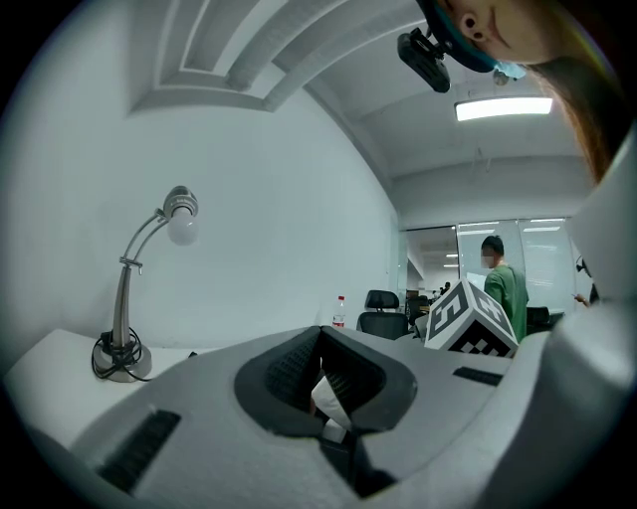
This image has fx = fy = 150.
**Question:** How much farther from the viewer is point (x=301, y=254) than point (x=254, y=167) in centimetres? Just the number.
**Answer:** 18.0

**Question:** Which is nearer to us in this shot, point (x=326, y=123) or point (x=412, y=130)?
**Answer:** point (x=326, y=123)

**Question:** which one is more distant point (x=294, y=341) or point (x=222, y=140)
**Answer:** point (x=222, y=140)

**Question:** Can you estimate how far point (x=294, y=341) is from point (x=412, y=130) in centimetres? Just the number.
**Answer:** 290.7

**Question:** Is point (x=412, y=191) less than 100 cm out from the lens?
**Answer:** No.

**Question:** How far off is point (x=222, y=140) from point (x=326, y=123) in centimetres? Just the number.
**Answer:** 90.1

